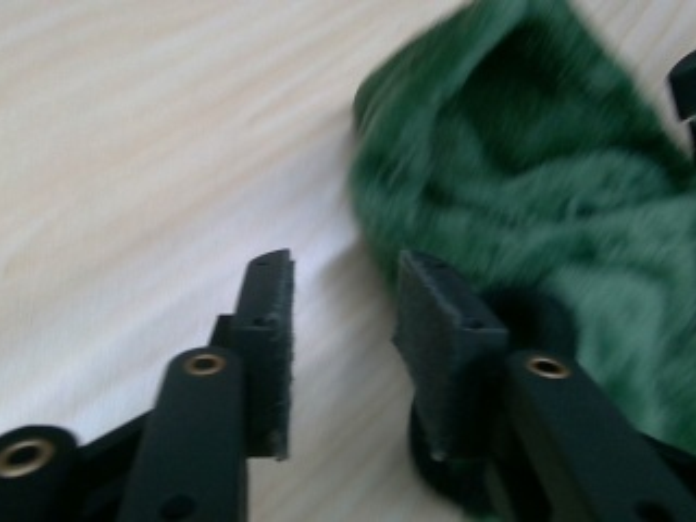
Query: When you look at this picture and think about how far things are from the camera, which would you say is nearer, point 564,357 or point 242,170?
Result: point 564,357
Query: Tell me the distance from the camera to point 657,66. Report lengths in cm.
Result: roughly 24.9 centimetres
Query: Using depth, how far is point 242,170 from point 299,40? Report lengths in cm.
Result: roughly 8.1 centimetres
Query: Point 357,131 or point 394,381: which one is nearer the camera?
Result: point 394,381
Query: Tell me how far it is between point 266,444 and point 357,131. Report lengths in cm.
Result: roughly 13.9 centimetres
Query: Guess how far point 299,40 is from the lens. Report lengths in cm.
Result: roughly 21.5 centimetres
Query: I need the actual distance from point 564,357 to point 394,381, not the on-screen one. Report lengths in cm.
Result: roughly 7.4 centimetres
Query: distance from camera to point 266,444? Report lengths in cm.
Result: roughly 7.5 centimetres
